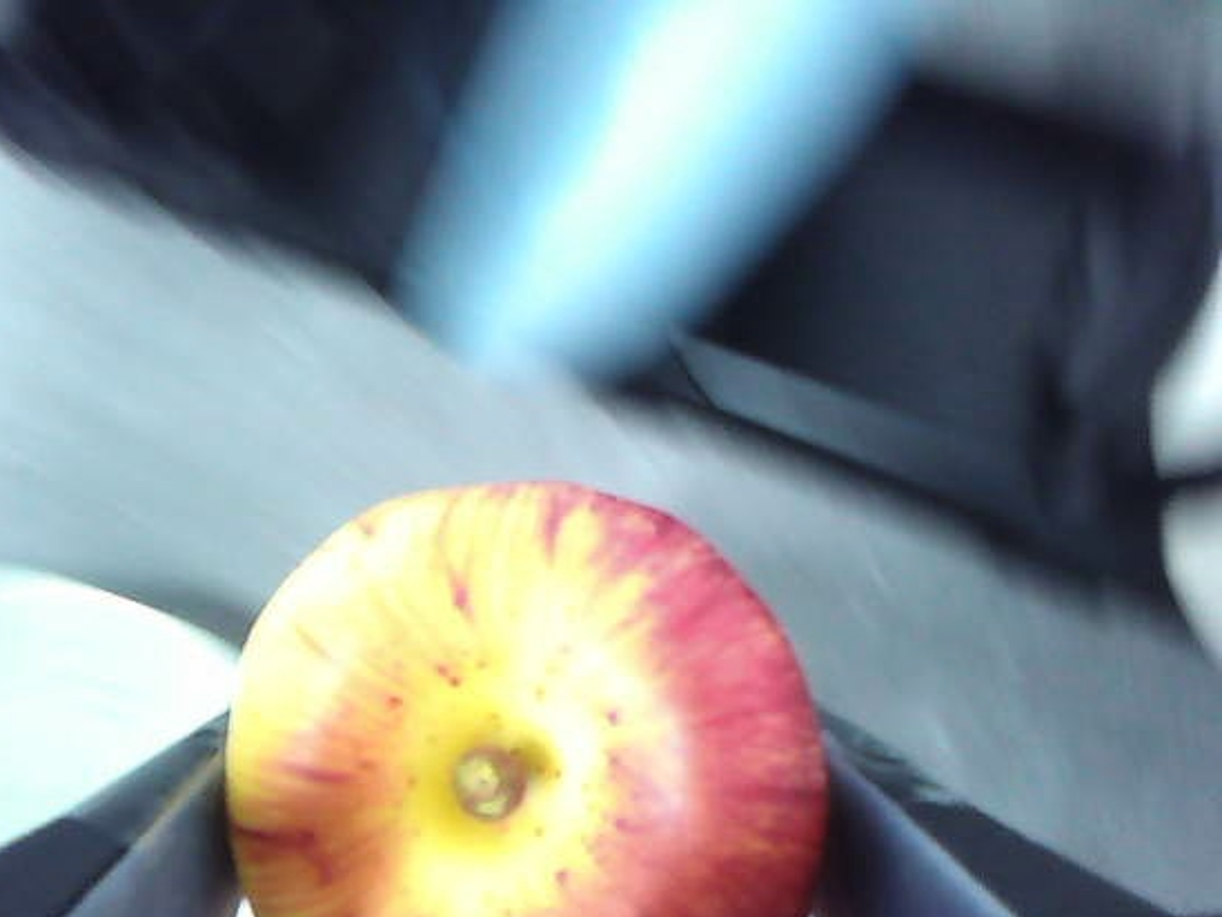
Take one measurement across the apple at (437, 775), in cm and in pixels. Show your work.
Real span ≈ 6.2 cm
Edges: (227, 780), (824, 768)
Span in pixels = √((824 - 227)² + (780 - 768)²) = 597 px
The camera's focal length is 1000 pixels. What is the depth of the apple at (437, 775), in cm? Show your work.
Distance = focal length · real span / span in pixels = 1000 · 6.2 / 597 = 10.4 cm
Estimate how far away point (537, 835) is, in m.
0.099
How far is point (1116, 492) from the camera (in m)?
0.206
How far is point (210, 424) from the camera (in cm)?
26.7
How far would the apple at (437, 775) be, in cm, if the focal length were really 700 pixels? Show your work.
Distance = focal length · real span / span in pixels = 700 · 6.2 / 597 = 7.3 cm
